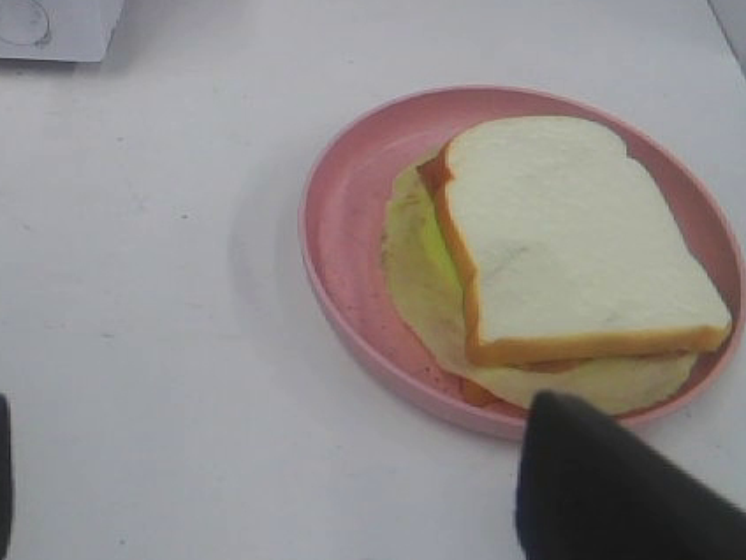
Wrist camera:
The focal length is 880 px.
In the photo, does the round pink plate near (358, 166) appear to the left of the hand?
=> no
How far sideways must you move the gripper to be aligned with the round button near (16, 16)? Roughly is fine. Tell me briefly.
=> 13 cm left to line up with the round button near (16, 16).
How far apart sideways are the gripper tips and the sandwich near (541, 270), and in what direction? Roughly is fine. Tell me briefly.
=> 12 cm right, approximately.
